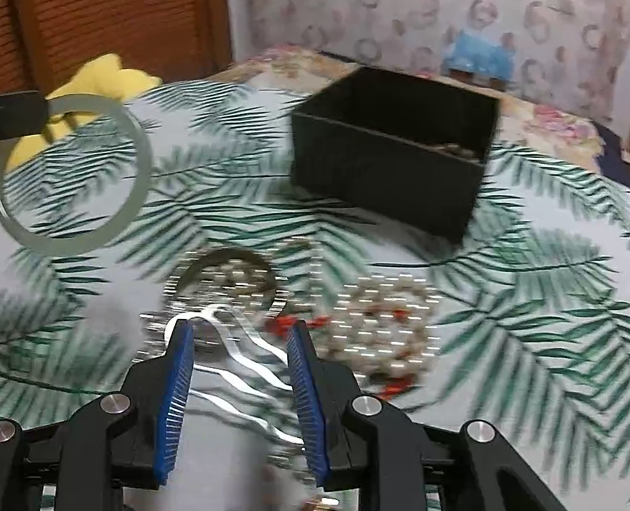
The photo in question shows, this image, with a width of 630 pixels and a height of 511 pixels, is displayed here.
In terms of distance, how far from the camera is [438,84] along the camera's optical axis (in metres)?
0.284

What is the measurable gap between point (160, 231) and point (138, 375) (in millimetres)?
165

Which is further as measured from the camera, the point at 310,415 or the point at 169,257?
the point at 169,257

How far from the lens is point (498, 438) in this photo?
0.073m

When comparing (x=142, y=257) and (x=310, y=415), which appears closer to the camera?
(x=310, y=415)

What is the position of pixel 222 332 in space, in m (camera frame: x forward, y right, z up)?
(0.172, -0.042, -0.036)

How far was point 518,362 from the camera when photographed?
0.169 meters

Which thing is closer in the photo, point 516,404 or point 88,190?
point 516,404

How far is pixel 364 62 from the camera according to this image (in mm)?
1989

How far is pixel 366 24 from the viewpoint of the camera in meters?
1.836

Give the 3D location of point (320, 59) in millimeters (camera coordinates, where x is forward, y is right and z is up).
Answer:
(1366, 49, 762)

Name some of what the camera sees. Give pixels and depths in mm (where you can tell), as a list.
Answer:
- silver hair fork [237, 366]: 168 mm
- open black box [398, 155]: 211 mm
- silver bangle [227, 282]
- pearl strand [385, 323]

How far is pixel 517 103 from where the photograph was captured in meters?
1.180

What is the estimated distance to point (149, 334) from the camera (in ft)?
0.575

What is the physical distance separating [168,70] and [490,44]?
5.235 ft

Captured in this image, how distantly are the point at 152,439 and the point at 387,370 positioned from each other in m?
0.113

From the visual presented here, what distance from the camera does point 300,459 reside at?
0.138 metres

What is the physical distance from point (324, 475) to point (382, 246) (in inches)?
6.65
